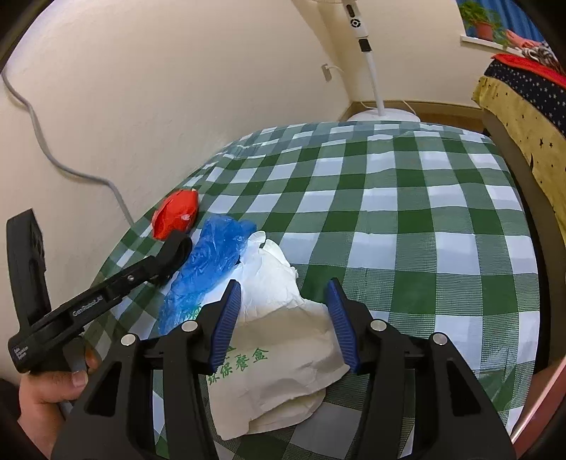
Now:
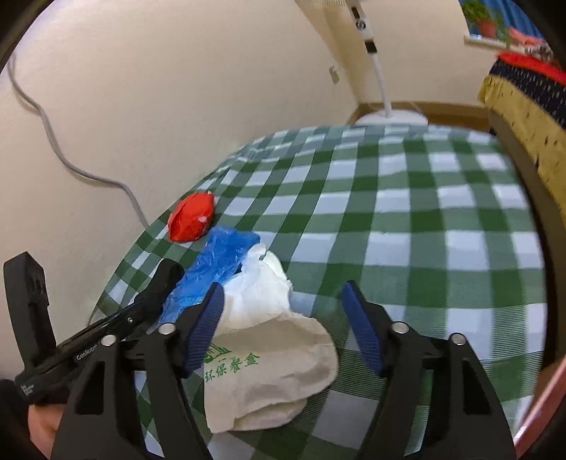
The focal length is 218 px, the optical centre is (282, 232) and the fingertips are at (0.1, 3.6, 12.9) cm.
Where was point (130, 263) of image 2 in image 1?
[115, 261]
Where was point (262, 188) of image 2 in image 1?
[246, 185]
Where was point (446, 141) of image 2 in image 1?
[437, 140]
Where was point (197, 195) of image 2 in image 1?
[182, 192]
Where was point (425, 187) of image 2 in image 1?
[414, 186]
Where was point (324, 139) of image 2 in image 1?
[312, 136]
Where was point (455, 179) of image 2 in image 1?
[446, 179]
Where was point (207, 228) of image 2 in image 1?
[190, 225]
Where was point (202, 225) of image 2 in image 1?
[185, 223]
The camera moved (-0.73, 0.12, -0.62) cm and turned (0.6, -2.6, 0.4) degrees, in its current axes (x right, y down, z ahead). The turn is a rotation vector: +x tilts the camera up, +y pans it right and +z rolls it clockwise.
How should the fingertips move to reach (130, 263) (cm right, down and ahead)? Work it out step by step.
Match in image 1: (115, 261)
Lens distortion: too large to triangulate
Estimated depth ≈ 25.9 cm
Right of the camera ≈ -22.2 cm
Down from the camera ≈ 4.4 cm
Offset = (right, down, depth) - fingertips = (-22.2, 4.4, 25.9) - (0.1, 3.6, 12.9) = (-22.3, 0.8, 13.0) cm
Between the fingers? no
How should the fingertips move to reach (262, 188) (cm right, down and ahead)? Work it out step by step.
Match in image 1: (246, 185)
Lens distortion: small
Without the rotation = (246, 185) rotated by (-0.6, 2.6, -0.4) degrees = (256, 188)
Parallax in x = 256 - 262 = -6 px, too small to triangulate
Estimated depth ≈ 28.0 cm
Right of the camera ≈ -2.7 cm
Down from the camera ≈ -5.8 cm
Offset = (right, down, depth) - fingertips = (-2.7, -5.8, 28.0) - (0.1, 3.6, 12.9) = (-2.8, -9.4, 15.1) cm
Between the fingers? no
